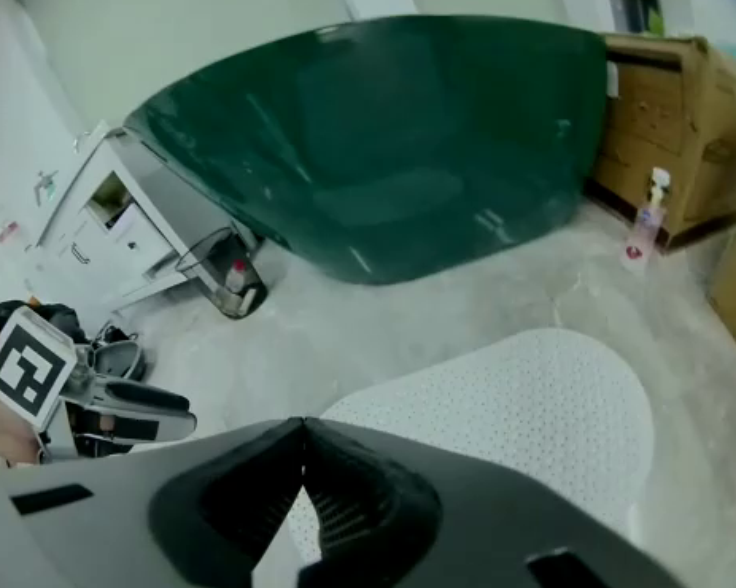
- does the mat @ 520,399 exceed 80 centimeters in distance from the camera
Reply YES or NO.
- NO.
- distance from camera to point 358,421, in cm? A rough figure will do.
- Roughly 41 centimeters.
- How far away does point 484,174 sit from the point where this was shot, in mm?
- Roughly 438 millimeters.
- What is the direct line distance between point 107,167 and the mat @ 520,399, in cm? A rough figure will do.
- Roughly 118 centimeters.
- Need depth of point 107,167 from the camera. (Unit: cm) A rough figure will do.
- Roughly 41 centimeters.
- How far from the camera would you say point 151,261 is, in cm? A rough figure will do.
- Roughly 65 centimeters.
